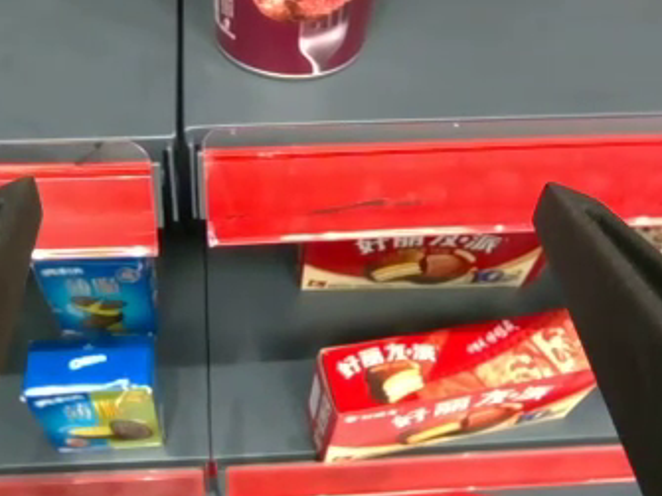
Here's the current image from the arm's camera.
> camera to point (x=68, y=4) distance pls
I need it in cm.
In this image, the depth of point (x=68, y=4) is roughly 27.9 cm.
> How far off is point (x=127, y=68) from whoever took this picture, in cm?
Point (x=127, y=68) appears at a camera distance of 26.1 cm.
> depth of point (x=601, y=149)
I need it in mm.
Point (x=601, y=149) is at a depth of 265 mm.
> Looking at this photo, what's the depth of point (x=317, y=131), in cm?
From the lens, point (x=317, y=131) is about 25.3 cm away.
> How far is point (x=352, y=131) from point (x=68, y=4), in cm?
The real-world distance between point (x=352, y=131) and point (x=68, y=4) is approximately 14.7 cm.
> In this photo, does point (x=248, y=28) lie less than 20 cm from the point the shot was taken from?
Nope
